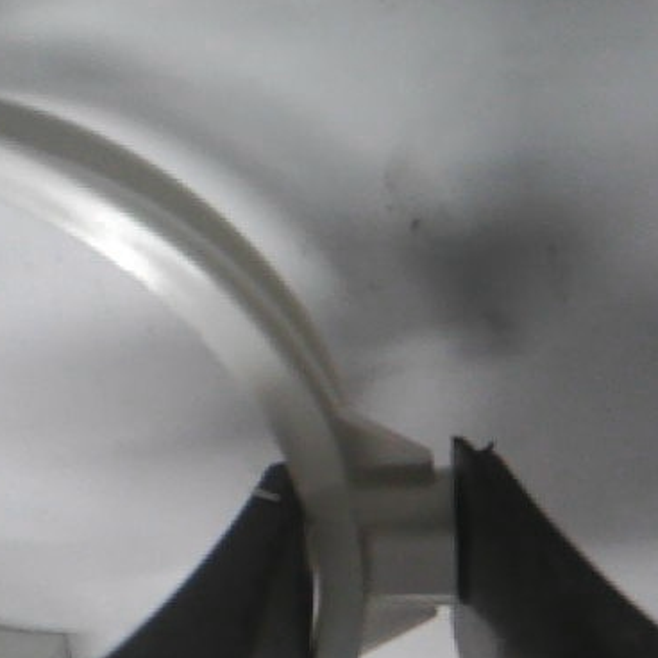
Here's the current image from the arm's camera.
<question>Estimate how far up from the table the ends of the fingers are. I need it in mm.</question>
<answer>Roughly 29 mm.</answer>
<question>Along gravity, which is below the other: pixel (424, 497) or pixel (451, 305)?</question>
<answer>Pixel (451, 305).</answer>
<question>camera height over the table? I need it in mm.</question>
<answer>Roughly 126 mm.</answer>
